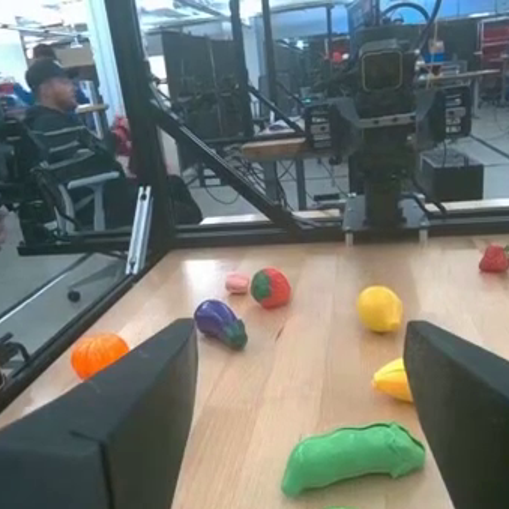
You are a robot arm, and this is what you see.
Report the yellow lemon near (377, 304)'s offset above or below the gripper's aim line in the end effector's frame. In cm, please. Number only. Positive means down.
14.4
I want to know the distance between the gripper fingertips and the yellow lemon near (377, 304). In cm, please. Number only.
37.5
